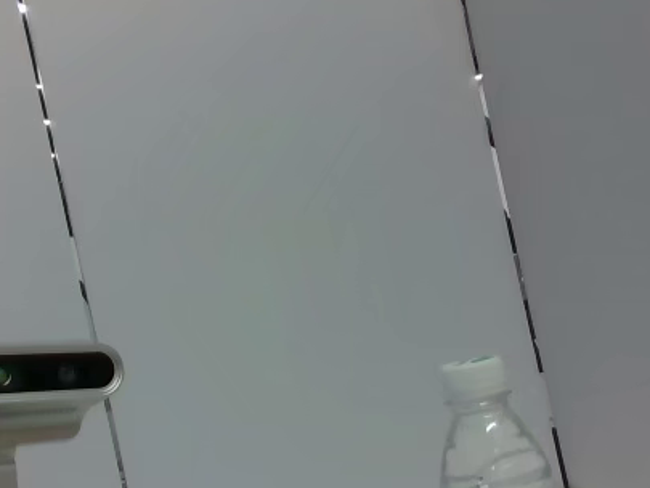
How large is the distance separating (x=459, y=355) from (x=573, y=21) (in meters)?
0.311

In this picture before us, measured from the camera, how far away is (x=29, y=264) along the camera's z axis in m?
0.799

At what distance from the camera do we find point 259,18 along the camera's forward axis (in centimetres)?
88.9

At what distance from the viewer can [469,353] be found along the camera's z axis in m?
0.925

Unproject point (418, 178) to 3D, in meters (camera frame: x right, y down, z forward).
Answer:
(0.087, -0.061, 0.925)

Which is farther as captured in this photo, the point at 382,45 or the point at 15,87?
the point at 382,45

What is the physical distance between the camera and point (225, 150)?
0.866m

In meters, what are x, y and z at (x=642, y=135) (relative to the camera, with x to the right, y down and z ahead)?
(0.245, -0.083, 0.777)

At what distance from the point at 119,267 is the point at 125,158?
94 millimetres

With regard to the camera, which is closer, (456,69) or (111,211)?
(111,211)

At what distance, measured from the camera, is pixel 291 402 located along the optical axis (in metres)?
0.865

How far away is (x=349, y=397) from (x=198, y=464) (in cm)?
15.1

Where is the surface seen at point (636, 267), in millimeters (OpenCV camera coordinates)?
(252, 20, 809)

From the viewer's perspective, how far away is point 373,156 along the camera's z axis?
912 millimetres

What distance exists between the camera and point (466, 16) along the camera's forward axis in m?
0.958

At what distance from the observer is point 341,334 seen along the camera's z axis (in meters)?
0.886

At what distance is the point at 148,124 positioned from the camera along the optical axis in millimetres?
845

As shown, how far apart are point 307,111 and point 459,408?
46.2cm

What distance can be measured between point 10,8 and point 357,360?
426 mm

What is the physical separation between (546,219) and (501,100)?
0.122m

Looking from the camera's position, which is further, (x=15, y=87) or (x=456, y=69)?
(x=456, y=69)
